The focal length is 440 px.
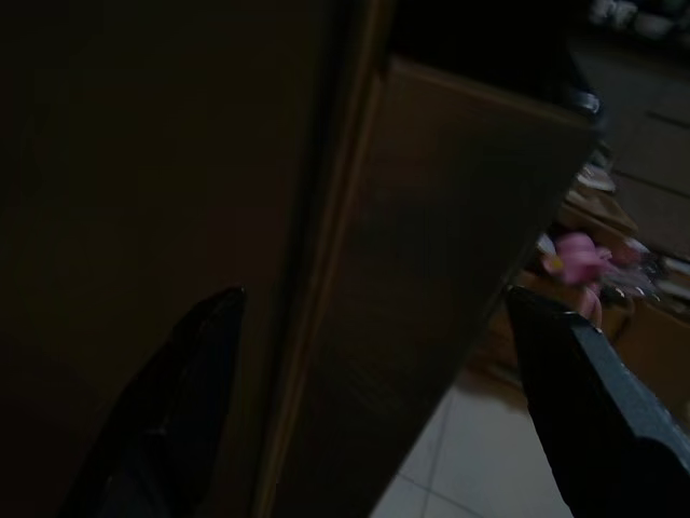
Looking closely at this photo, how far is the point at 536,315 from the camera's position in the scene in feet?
0.30

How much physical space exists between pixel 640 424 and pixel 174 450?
71 millimetres

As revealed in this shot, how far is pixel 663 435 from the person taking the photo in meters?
0.06

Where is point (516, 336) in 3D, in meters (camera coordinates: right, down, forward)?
(0.040, 0.018, 0.104)

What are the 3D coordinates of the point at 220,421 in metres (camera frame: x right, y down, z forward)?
(-0.026, 0.034, 0.090)

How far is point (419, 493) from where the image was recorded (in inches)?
34.86

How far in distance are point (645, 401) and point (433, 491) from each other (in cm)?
94.7

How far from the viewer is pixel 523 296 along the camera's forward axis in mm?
102

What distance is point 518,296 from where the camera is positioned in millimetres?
104

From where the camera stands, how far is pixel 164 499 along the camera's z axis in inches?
2.83

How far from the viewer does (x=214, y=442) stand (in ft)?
0.28

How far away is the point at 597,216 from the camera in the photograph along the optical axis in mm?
1058

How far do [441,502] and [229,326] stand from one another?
3.056 ft

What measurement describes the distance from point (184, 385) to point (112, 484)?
0.057ft

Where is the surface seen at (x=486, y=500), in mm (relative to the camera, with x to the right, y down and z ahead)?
(282, 494, 892)

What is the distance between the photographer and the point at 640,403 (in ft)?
0.22
